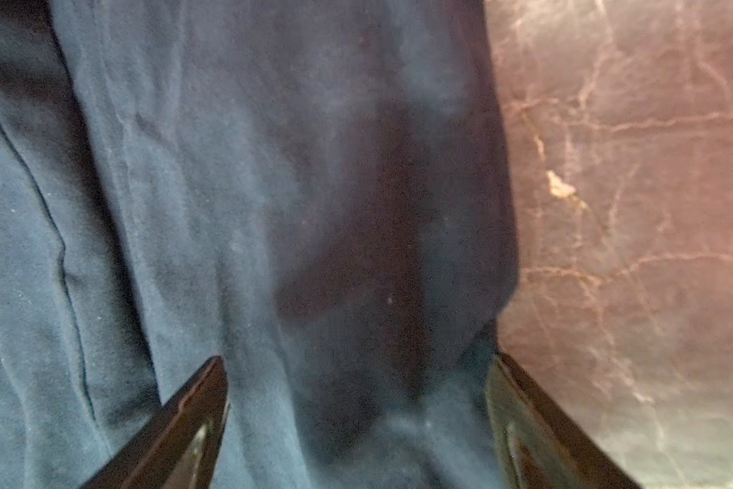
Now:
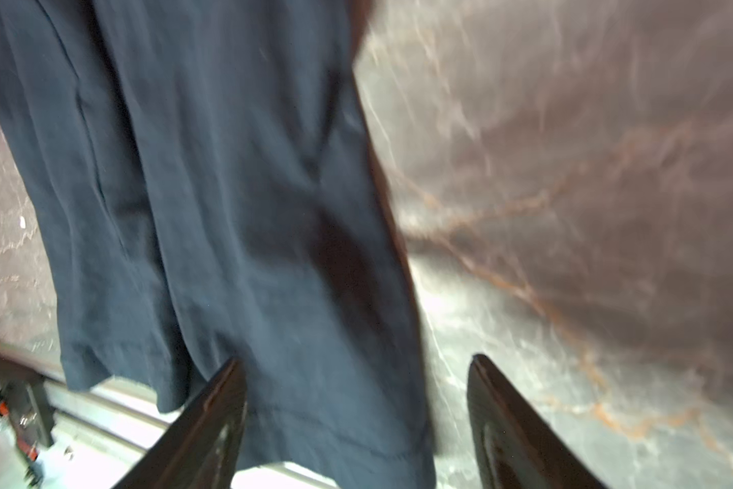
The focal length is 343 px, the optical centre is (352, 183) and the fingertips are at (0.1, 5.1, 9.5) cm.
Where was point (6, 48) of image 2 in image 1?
out of view
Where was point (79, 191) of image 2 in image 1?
[46, 374]
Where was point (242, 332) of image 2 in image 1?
out of view
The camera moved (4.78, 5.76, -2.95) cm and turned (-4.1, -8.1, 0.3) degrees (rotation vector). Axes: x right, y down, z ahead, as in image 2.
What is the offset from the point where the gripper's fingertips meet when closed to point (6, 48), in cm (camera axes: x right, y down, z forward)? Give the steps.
In image 1: out of view, so can't triangulate
Estimated depth ≈ 19.2 cm
Right of the camera ≈ -19.5 cm
Down from the camera ≈ -7.0 cm
Offset = (right, down, depth) − fingertips = (-19.5, -7.0, 19.2) − (0.1, 5.1, 9.5) = (-19.6, -12.1, 9.7) cm
If I closed now, would that point be between the fingertips? no
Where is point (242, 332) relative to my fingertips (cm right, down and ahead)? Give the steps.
In image 1: out of view, so can't triangulate
Estimated depth ≈ 16.3 cm
Right of the camera ≈ -5.3 cm
Down from the camera ≈ 6.6 cm
Offset = (right, down, depth) − fingertips = (-5.3, 6.6, 16.3) − (0.1, 5.1, 9.5) = (-5.4, 1.5, 6.8) cm
If I closed now, would that point be between the fingertips? no
